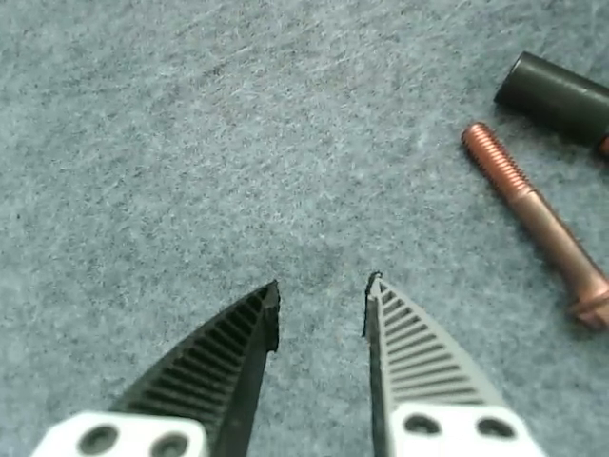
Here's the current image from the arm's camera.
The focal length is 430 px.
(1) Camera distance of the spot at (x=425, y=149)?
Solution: The spot at (x=425, y=149) has a depth from the camera of 15.5 centimetres.
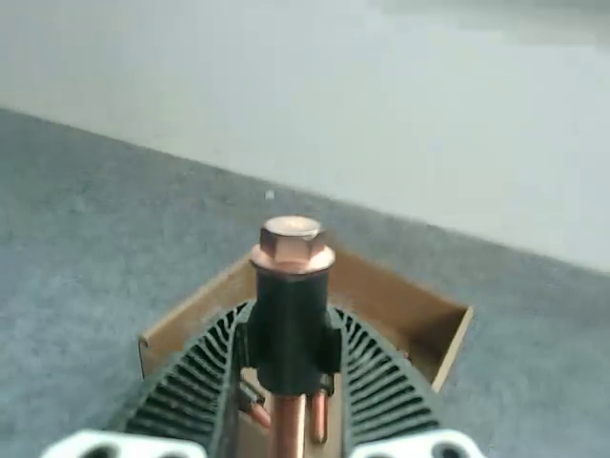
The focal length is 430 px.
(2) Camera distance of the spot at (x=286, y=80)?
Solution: The spot at (x=286, y=80) has a depth from the camera of 45.4 centimetres.
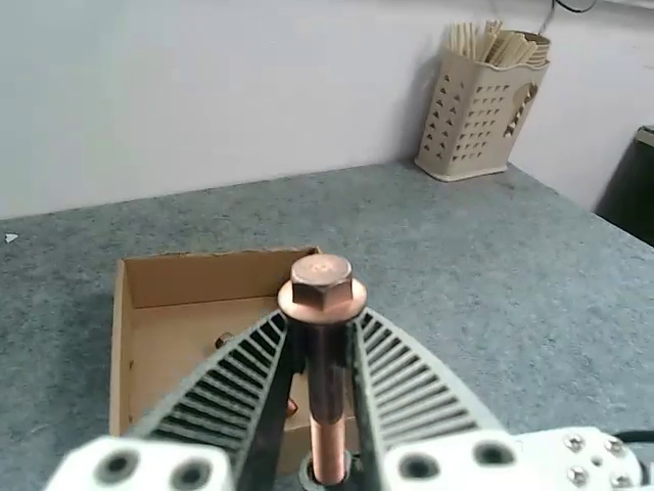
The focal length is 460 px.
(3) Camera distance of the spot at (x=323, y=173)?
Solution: The spot at (x=323, y=173) has a depth from the camera of 63.5 centimetres.
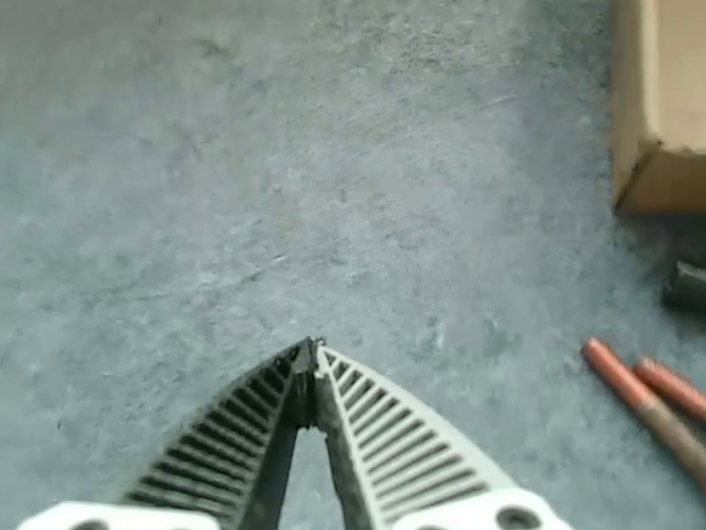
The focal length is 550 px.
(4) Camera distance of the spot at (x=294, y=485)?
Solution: The spot at (x=294, y=485) has a depth from the camera of 21.2 centimetres.
